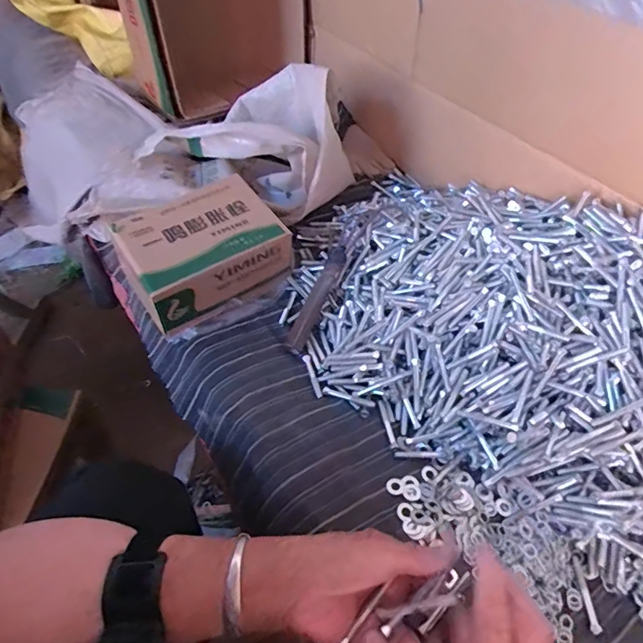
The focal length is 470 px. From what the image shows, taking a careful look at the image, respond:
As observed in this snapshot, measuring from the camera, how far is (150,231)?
1.756 ft

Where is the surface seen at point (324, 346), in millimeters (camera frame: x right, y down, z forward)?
(4, 29, 559)

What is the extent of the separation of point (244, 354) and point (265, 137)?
0.320 metres

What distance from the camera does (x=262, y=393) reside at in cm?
49.8

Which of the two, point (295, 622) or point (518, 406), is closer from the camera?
point (295, 622)

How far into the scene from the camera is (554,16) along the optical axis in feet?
2.146

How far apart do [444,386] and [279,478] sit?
0.643ft

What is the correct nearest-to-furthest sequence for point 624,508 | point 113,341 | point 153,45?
point 624,508, point 153,45, point 113,341

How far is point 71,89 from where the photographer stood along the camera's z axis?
0.874 meters

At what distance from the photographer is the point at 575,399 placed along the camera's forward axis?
46.9 centimetres

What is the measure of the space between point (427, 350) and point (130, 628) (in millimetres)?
361

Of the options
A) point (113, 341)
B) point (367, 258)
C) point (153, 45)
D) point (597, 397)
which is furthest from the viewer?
point (113, 341)

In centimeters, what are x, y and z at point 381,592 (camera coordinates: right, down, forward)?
(4.4, 19.6, 34.3)

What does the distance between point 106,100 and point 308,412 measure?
71.8cm

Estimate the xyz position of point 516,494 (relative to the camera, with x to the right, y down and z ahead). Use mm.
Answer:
(187, 165, 453)

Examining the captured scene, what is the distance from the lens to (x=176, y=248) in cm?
53.1

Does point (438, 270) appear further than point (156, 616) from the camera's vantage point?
Yes

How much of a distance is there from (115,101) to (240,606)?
86.0cm

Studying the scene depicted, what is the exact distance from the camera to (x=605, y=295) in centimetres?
48.5

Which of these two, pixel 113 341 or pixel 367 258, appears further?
pixel 113 341

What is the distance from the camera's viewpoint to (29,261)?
1157mm

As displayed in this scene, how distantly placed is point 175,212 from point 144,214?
0.041 metres

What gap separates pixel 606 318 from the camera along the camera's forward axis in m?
0.471
